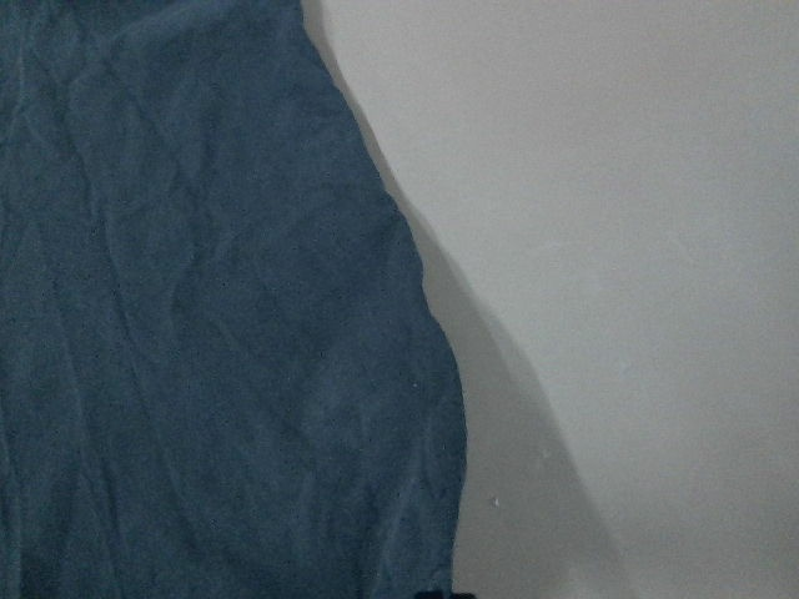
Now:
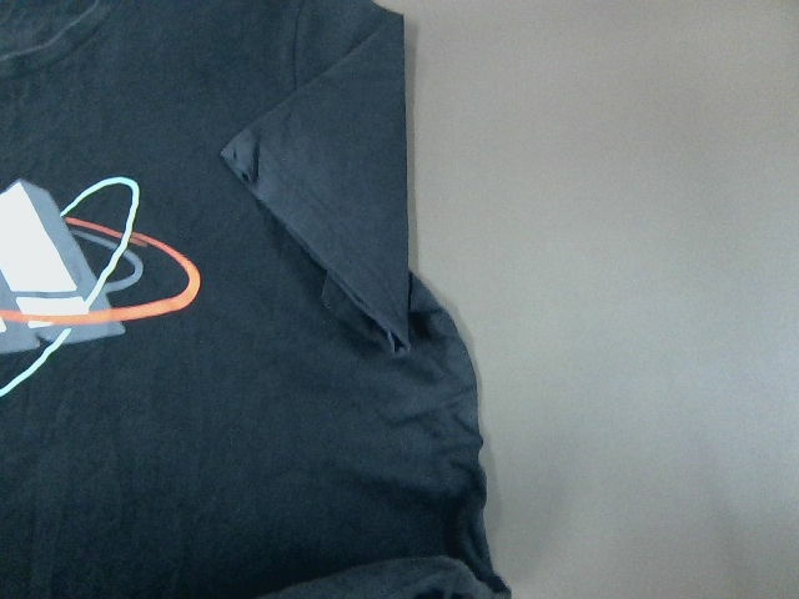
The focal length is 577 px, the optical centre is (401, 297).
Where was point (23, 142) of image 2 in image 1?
out of view
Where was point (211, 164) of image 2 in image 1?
out of view
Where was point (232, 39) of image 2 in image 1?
out of view
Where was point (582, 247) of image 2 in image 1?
out of view
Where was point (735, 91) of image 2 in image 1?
out of view
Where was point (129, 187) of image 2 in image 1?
out of view
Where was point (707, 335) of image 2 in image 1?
out of view
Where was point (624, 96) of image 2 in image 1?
out of view
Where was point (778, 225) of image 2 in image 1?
out of view
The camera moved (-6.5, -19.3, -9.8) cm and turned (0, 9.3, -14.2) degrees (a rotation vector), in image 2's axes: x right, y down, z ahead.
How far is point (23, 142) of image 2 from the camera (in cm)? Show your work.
In image 1: out of view, so can't triangulate
Estimated depth ≈ 39.2 cm
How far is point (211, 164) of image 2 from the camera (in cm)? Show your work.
In image 1: out of view, so can't triangulate
Estimated depth ≈ 39.6 cm
